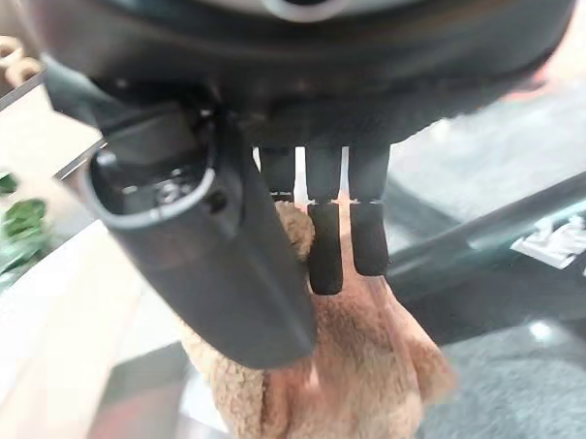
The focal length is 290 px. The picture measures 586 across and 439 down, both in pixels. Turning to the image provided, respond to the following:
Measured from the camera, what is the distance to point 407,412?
97mm

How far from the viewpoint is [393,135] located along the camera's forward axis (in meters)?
0.069

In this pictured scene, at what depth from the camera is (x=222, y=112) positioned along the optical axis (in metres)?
0.057

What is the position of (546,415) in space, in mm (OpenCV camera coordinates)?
(111, 86, 124)

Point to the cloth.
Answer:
(344, 374)

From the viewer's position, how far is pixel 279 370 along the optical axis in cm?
9.4

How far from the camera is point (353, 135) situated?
0.223 feet

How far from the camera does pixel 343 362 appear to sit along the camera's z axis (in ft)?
0.328

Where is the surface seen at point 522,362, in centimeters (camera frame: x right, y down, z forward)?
(10.9, 6.8, 13.6)

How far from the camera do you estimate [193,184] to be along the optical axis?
0.051 metres

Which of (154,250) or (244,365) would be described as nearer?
(154,250)

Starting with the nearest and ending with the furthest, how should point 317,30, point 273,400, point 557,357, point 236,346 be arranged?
1. point 317,30
2. point 236,346
3. point 273,400
4. point 557,357

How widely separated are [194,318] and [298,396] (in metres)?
0.059

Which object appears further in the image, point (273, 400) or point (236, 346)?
point (273, 400)

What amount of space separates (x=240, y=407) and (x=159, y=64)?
95mm

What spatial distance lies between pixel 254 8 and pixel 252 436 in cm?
11.3

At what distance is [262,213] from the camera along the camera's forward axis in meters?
0.059
